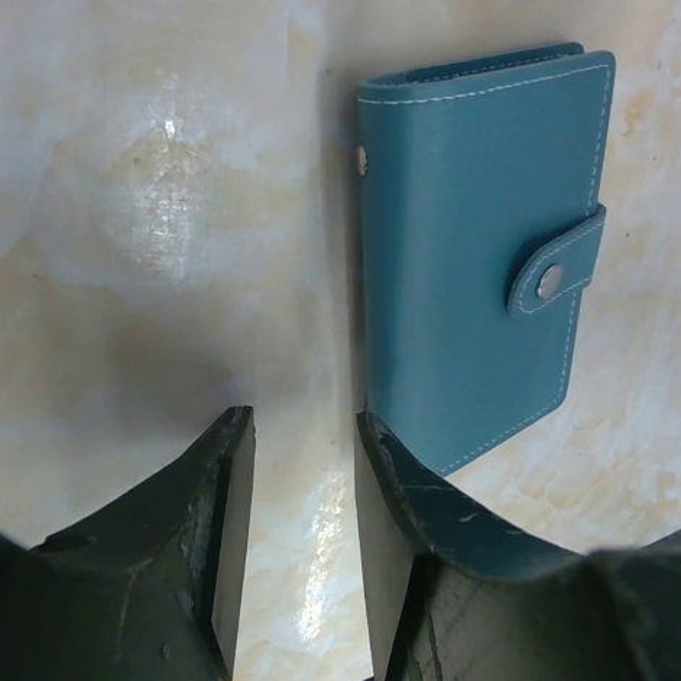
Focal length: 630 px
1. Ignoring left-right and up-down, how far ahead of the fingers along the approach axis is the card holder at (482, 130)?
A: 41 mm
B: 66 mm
A: 41 mm
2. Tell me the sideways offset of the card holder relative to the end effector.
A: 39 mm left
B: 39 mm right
B: 39 mm right
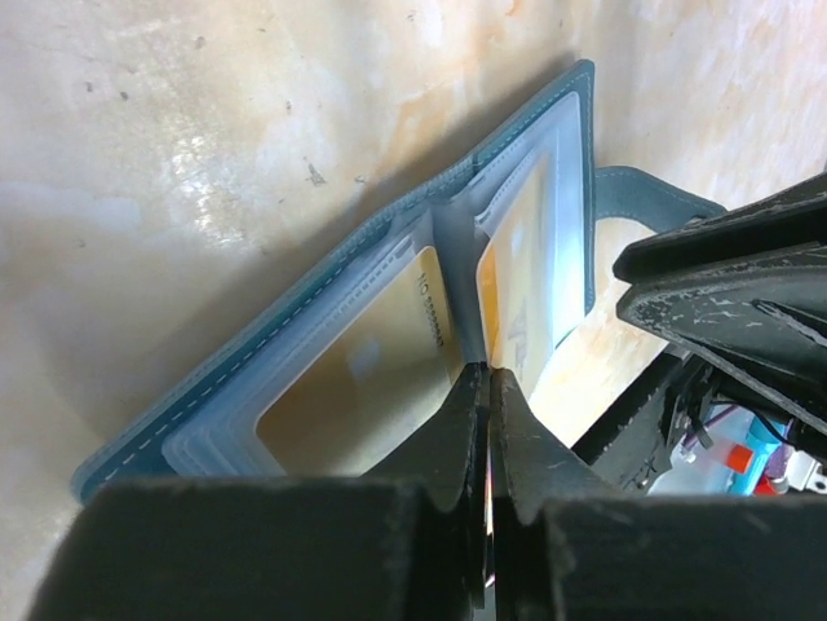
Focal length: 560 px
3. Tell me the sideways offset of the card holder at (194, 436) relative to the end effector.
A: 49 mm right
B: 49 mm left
B: 49 mm left
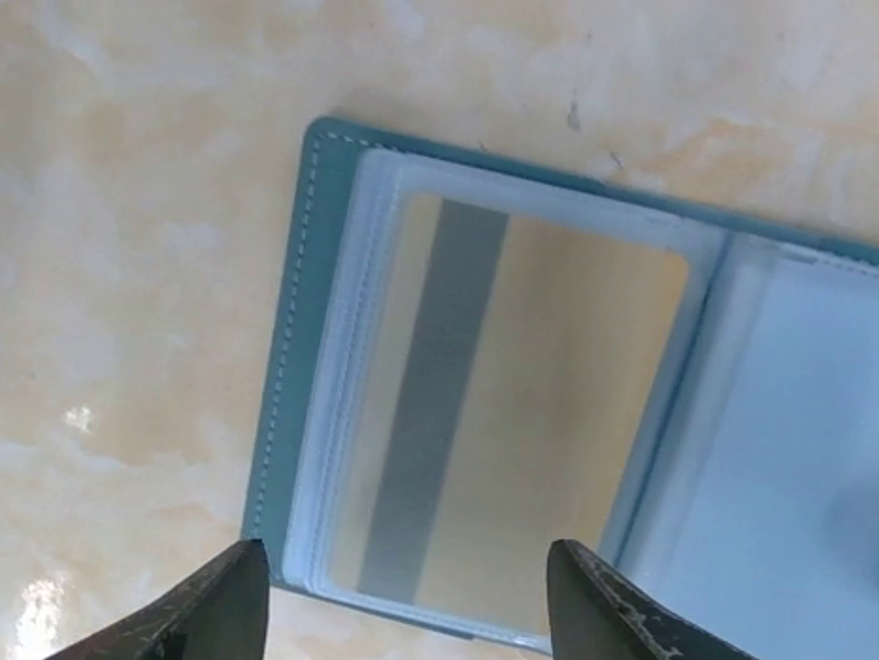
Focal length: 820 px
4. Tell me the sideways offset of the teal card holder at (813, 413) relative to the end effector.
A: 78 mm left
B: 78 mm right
B: 78 mm right
